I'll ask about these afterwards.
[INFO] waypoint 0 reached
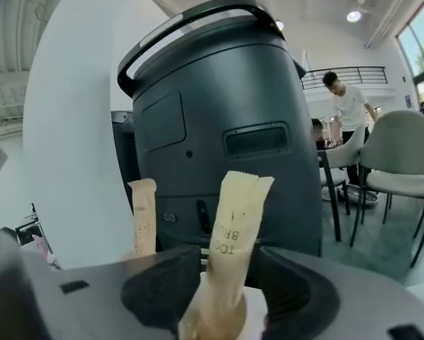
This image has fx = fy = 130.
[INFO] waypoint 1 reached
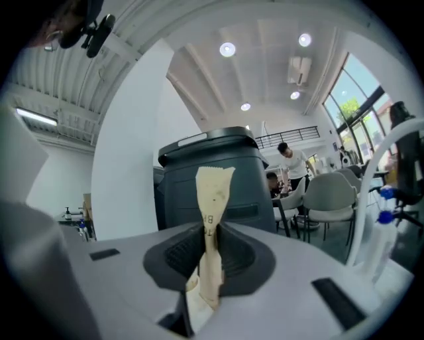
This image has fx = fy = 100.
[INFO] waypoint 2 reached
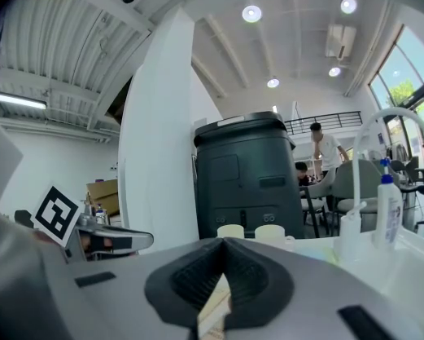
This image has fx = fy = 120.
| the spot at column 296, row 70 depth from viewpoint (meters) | 3.616 |
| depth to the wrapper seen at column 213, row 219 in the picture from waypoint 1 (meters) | 0.099 |
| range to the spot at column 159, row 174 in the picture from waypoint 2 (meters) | 0.444 |
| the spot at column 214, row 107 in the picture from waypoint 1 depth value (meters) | 5.181 |
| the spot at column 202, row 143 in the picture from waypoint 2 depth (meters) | 0.679 |
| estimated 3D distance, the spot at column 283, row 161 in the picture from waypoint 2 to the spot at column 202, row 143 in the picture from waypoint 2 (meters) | 0.429 |
